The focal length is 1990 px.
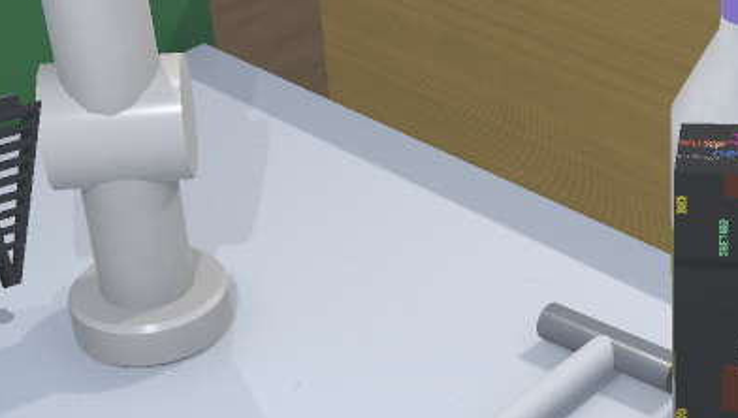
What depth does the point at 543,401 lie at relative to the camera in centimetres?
129.1

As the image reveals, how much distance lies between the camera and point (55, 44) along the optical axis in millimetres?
1303

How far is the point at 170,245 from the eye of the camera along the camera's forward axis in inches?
54.60

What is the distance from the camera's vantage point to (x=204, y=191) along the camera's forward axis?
1605 millimetres

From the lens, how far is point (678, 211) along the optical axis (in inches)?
40.91

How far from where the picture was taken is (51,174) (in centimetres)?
133.5

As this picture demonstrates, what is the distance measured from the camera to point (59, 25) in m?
1.29

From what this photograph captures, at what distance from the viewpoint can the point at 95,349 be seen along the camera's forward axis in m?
1.41

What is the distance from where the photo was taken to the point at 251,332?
1.43 meters
